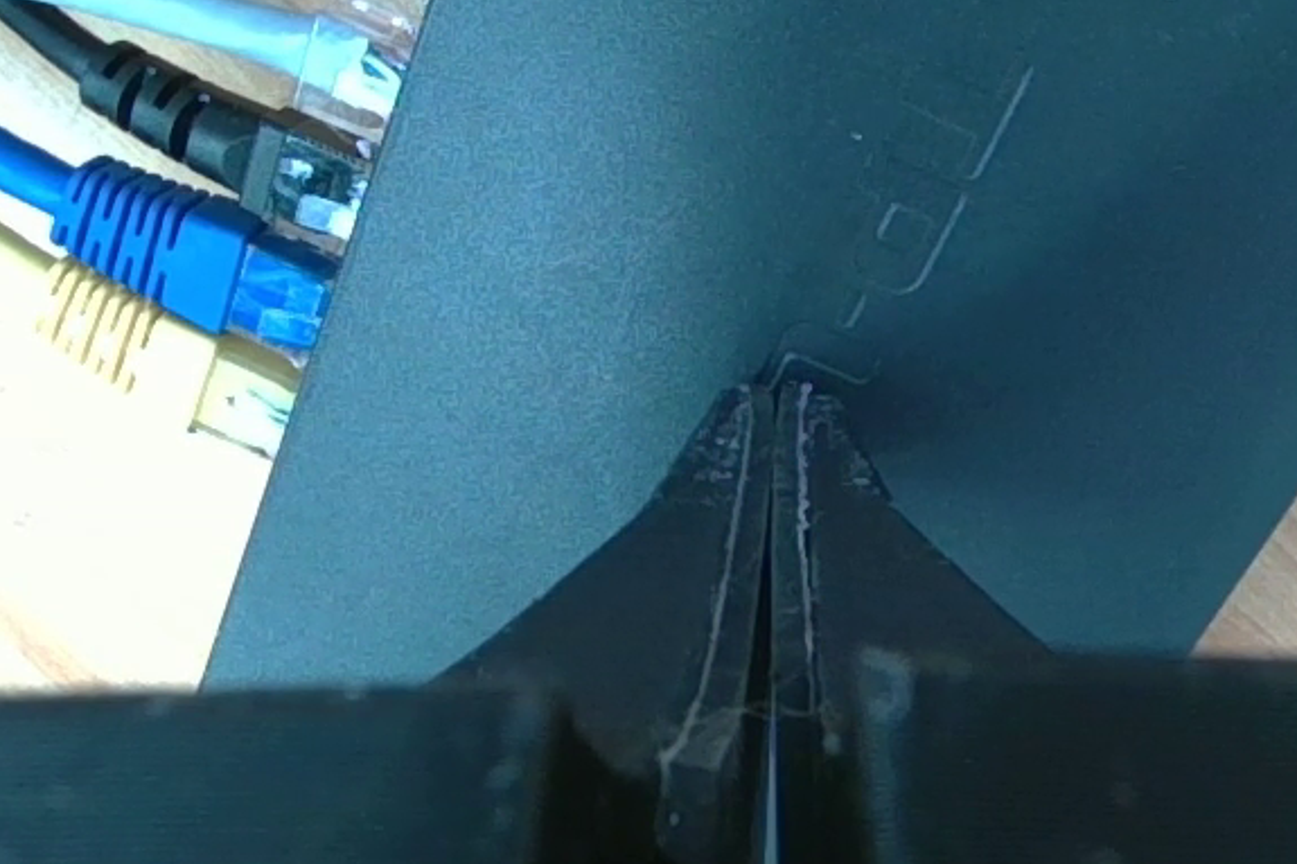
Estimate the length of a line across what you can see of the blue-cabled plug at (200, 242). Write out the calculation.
Real span ≈ 1.4 cm
Opposite edges: (166, 307), (224, 200)
Apparent span = √((224 - 166)² + (307 - 200)²) = 122 px
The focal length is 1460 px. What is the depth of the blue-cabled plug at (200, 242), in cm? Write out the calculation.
Depth = focal length × real span / apparent span = 1460 × 1.4 / 122 = 16.8 cm
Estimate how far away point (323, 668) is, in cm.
16.8
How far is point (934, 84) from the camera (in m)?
0.137
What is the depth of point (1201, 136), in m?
0.136
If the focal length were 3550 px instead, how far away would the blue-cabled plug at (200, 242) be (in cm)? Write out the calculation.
Depth = focal length × real span / apparent span = 3550 × 1.4 / 122 = 40.7 cm
